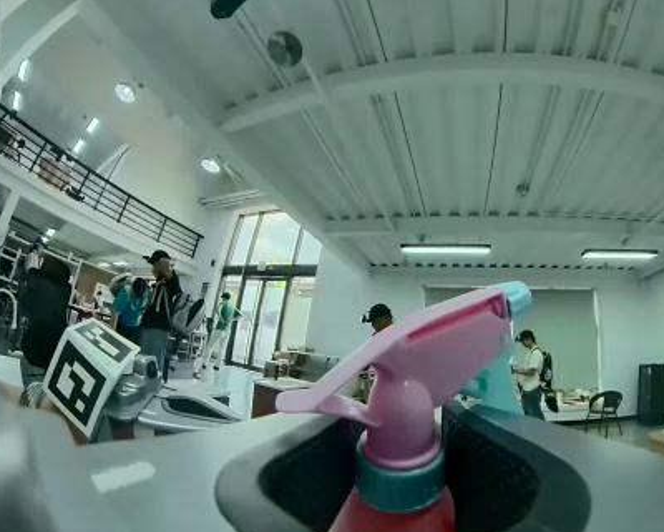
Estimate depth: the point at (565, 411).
Approximately 8.8 feet
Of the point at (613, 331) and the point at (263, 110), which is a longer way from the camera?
The point at (613, 331)
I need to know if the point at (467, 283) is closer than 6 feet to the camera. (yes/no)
No
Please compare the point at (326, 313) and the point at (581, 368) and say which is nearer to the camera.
The point at (581, 368)
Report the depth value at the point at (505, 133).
Approximately 5.2 feet
